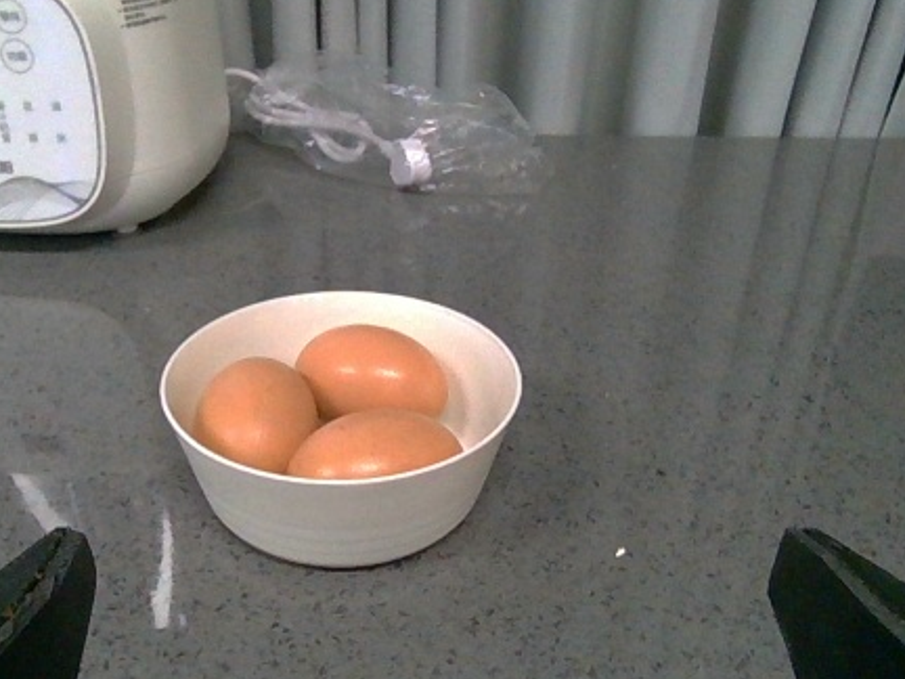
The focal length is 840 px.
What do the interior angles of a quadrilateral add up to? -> They add up to 360 degrees.
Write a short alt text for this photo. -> Brown eggs sit in a white bowl on a speckled grey countertop.
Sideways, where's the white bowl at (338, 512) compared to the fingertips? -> 0.5 inches to the left
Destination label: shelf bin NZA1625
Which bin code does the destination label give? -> The label gives bin code NZA1625.
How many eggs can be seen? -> Three eggs.
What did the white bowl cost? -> Can't tell from the photo.
